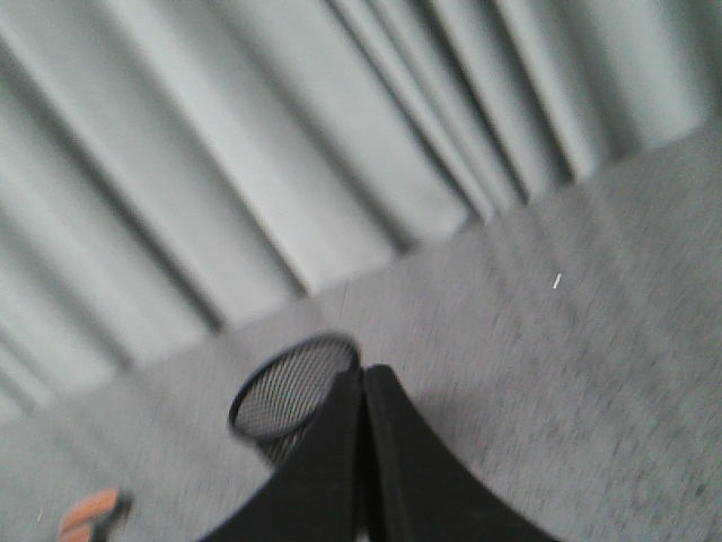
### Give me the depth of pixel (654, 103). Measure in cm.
About 61.3 cm from the camera.

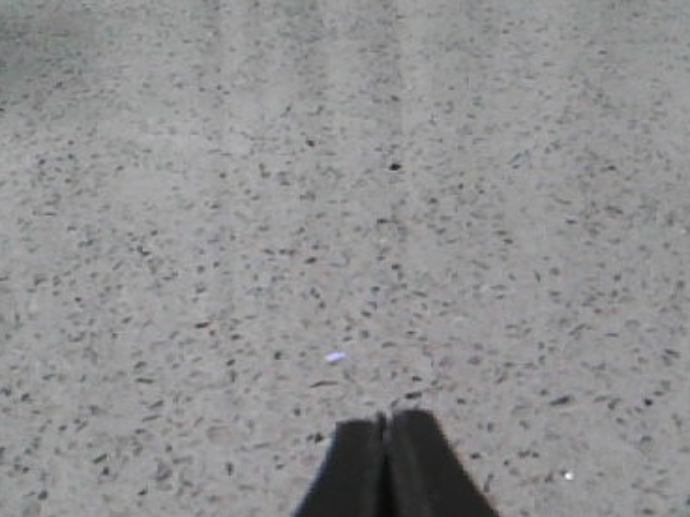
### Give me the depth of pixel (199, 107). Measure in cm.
About 27.7 cm from the camera.

